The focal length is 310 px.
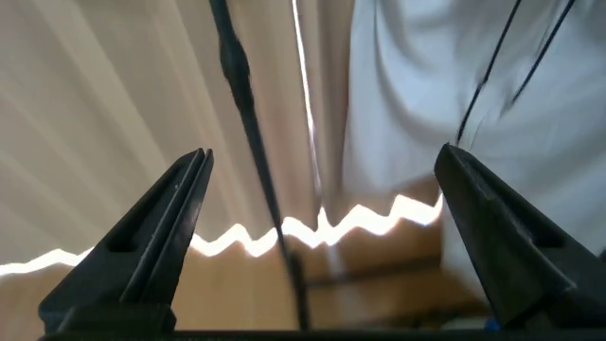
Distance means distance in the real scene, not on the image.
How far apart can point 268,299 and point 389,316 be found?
0.365 metres

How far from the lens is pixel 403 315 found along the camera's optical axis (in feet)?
2.876

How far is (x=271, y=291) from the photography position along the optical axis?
96.6cm

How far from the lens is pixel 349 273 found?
0.976 metres

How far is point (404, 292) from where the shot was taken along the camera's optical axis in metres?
0.918

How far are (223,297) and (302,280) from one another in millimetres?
256

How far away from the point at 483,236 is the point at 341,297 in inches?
35.39

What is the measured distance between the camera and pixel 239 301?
957mm

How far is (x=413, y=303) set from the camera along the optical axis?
893 mm

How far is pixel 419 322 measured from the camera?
85.9 cm

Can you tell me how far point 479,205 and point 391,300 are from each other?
2.979 ft

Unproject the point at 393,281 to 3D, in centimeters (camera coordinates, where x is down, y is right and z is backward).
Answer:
(34.5, 29.0, -94.1)

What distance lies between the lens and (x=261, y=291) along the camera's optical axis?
97.0 cm

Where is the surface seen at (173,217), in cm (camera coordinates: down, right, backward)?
(1.6, -4.1, -10.1)

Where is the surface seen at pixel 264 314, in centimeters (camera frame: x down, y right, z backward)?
(43.8, -10.5, -92.3)

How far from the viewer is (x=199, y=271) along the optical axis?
104.0cm
